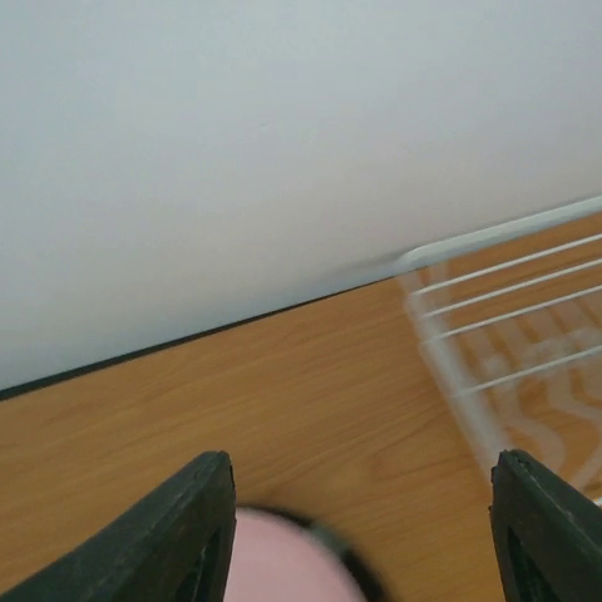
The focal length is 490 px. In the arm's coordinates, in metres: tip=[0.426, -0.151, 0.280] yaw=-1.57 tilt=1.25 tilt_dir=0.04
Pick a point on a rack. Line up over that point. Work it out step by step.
Rack: at (583, 314)
Spot straight below the gripper: below the image
Error right in the image ≈ 0.180 m
Error up in the image ≈ 0.282 m
Image right, in the arm's axes = (cos(yaw), sin(yaw)) = (cos(-1.57), sin(-1.57)) = (0.001, -1.000)
Image up, in the arm's axes = (-sin(yaw), cos(yaw)) = (1.000, 0.001)
Move = error right * image right + error up * image up = 0.180 * (0.001, -1.000) + 0.282 * (1.000, 0.001) = (0.282, -0.180) m
Goal = tip + move = (0.426, -0.151) + (0.282, -0.180) = (0.708, -0.331) m
Length of the move = sqrt(0.282^2 + (-0.180)^2) = 0.335 m
Lined up to begin with (within 0.02 m)? 0.335 >= 0.02, so no
